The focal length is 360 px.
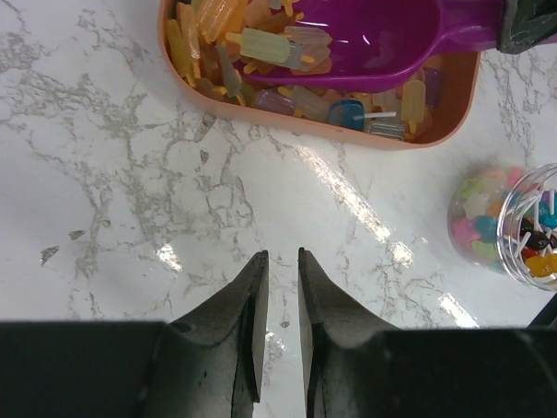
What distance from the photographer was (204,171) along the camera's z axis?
0.24m

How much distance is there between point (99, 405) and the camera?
0.03 metres

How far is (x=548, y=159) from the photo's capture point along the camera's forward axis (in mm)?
290

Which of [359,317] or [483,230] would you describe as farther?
[483,230]

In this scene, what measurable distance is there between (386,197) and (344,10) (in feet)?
0.42

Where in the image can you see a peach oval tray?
(308,131)

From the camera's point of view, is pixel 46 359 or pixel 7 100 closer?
pixel 46 359

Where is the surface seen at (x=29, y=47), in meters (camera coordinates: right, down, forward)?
(-0.145, -0.094, 0.213)

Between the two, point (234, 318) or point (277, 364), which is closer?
point (234, 318)

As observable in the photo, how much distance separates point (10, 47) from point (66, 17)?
3.6cm

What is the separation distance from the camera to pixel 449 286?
0.919 ft

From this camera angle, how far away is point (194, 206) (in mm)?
238

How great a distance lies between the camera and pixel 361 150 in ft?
0.84

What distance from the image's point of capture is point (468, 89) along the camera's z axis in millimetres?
224

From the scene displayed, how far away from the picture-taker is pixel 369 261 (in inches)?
10.43

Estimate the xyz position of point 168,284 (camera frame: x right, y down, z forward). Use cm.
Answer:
(-7.2, 5.0, 23.8)

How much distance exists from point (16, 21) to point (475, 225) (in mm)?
316

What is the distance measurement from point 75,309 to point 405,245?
0.23 m

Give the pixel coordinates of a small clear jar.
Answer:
(515, 226)
